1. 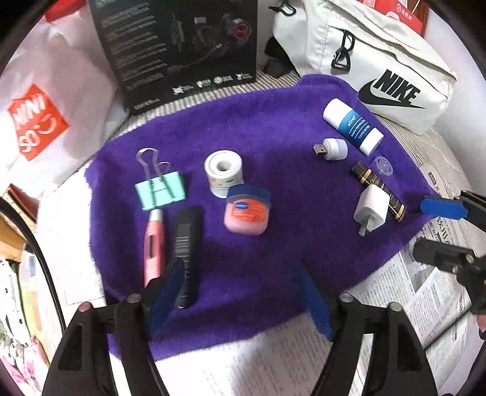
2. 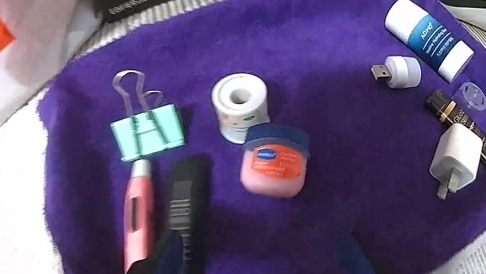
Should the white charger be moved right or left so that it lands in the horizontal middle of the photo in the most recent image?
left
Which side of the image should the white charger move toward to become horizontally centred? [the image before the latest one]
left
